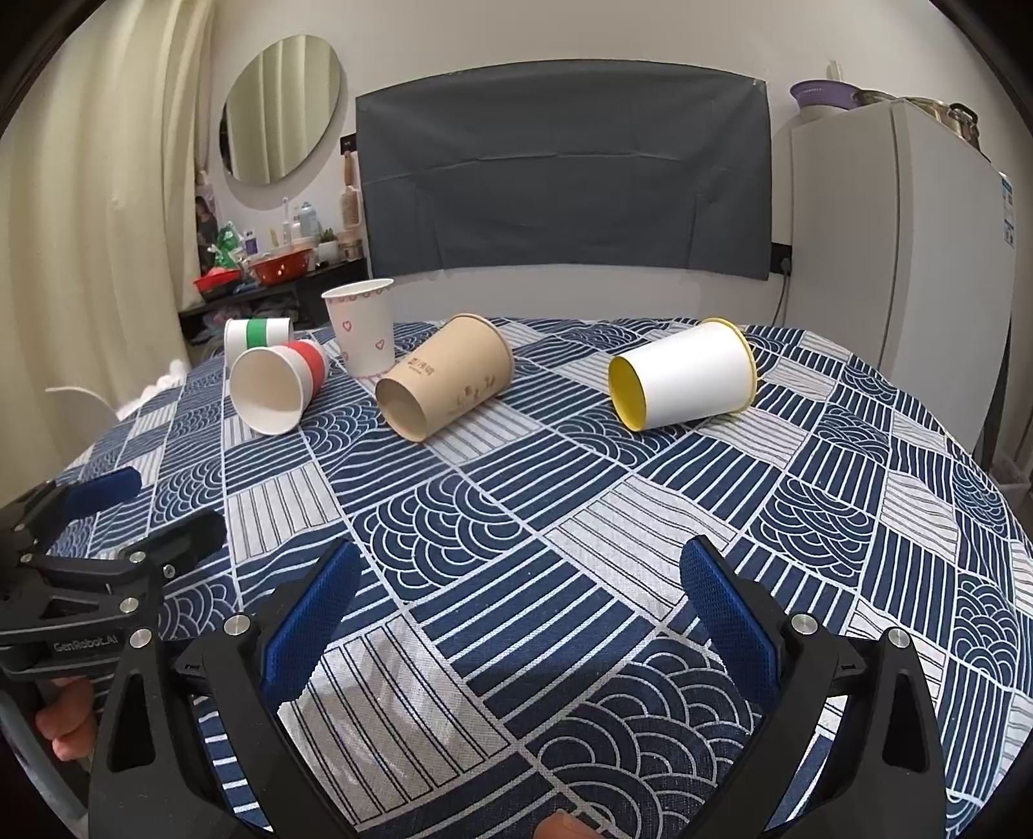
width (the brown paper cup) (centimeters)	6
the brown paper cup real-world length (centimeters)	10
